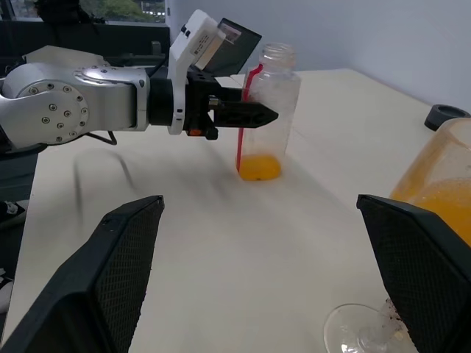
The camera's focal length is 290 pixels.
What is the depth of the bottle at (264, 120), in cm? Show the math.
Real size ~ 16.8 cm
Endpoints: (254, 180), (279, 43)
Size in the image = sqrt((279 - 254)**2 + (180 - 43)**2) = 139 px
Distance from the camera = focal length * real size / size in the image = 290 * 16.8 / 139 = 35.1 cm
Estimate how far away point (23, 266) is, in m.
0.257
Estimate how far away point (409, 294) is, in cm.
7.5
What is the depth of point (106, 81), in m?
0.267
